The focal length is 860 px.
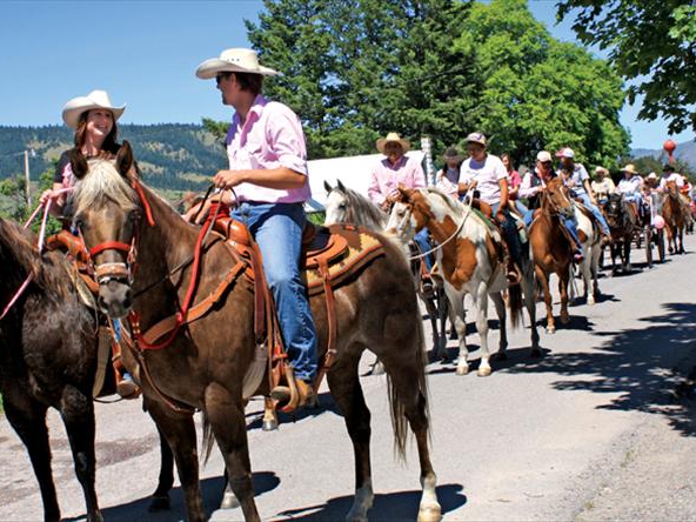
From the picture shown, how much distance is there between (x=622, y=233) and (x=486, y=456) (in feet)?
52.3

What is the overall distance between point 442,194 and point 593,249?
8011 mm

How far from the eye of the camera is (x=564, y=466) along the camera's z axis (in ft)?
21.8

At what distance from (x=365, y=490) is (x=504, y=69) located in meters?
50.9

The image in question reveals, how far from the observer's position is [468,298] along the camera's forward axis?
20.3m

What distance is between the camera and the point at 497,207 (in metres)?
11.8

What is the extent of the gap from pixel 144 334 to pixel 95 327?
4.87 feet

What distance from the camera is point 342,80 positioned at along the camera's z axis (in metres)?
55.3

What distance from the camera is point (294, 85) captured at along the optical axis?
53.5 meters

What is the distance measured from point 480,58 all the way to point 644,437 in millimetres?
46028

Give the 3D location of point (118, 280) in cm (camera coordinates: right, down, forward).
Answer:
(-103, 9, 383)

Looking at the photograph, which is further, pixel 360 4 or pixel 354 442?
pixel 360 4

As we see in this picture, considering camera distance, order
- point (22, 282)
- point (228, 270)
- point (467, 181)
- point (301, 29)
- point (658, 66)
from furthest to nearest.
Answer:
1. point (301, 29)
2. point (467, 181)
3. point (658, 66)
4. point (22, 282)
5. point (228, 270)

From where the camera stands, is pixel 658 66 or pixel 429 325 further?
pixel 429 325

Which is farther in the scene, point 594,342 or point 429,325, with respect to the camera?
point 429,325

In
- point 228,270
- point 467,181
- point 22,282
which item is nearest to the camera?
point 228,270

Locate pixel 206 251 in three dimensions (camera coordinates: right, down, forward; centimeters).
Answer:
(-78, -6, 471)

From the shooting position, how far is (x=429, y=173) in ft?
125

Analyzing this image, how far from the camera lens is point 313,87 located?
53051 millimetres

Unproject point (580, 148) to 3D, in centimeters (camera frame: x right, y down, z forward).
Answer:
(1456, -705, 5444)

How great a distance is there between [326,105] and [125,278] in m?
51.9

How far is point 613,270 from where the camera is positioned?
22.6 meters

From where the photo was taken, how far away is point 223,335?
15.0 ft
